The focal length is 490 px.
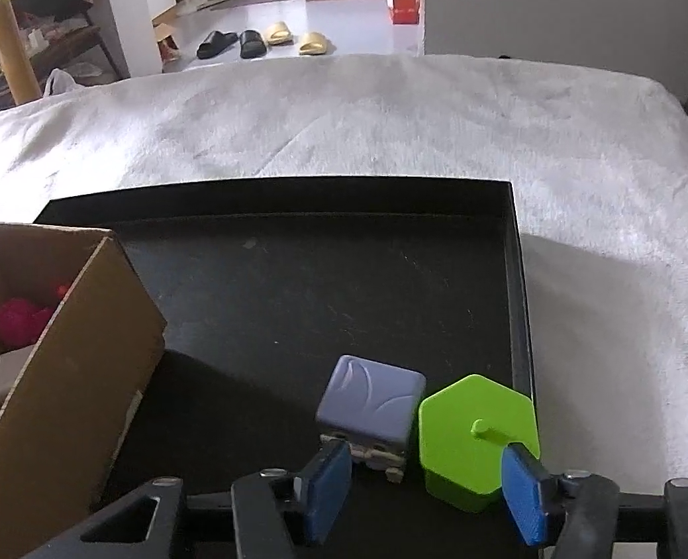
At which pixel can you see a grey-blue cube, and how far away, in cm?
(370,403), 22.9 cm

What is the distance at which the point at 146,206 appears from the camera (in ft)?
1.362

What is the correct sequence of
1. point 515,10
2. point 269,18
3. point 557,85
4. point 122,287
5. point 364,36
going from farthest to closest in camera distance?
point 269,18 → point 364,36 → point 515,10 → point 557,85 → point 122,287

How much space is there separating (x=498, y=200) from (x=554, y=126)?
0.187 meters

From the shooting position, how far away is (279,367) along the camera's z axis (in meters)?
0.300

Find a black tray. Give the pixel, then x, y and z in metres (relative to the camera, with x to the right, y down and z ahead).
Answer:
(345,287), at (0.001, 0.006, 0.337)

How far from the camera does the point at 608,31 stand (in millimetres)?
1302

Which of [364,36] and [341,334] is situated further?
[364,36]

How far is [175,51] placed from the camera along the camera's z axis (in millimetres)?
2129

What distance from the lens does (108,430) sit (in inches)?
9.66

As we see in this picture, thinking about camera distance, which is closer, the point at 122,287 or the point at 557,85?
the point at 122,287

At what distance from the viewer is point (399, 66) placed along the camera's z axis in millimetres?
606

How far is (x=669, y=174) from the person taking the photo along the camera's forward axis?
1.271 ft

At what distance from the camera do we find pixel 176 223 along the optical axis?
0.415 m

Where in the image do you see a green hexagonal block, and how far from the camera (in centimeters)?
(478,436), 20.4 centimeters

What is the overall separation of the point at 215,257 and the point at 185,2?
3.357 metres

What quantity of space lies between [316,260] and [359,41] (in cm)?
197.3

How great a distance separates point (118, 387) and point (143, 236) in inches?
7.48

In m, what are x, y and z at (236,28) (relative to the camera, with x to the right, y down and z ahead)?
(-0.628, -1.372, 2.410)

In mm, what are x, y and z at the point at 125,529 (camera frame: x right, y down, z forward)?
(-42, 44, 76)
